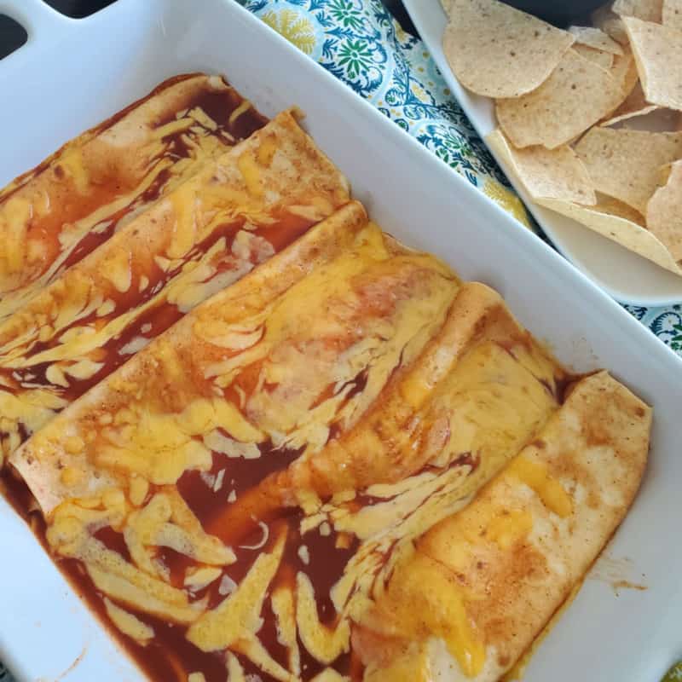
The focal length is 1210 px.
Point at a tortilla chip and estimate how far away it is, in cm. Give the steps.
Location: (560, 104)
Opposite edges: (504, 131), (613, 78)
Span in the image = √((613 - 504)² + (131 - 78)²) = 121 px
Physical span ≈ 5.5 cm
Depth = focal length · physical span / span in the image = 1210 · 5.5 / 121 = 55.0 cm
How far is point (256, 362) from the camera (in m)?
0.455
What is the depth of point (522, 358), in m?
0.456
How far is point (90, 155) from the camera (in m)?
0.493
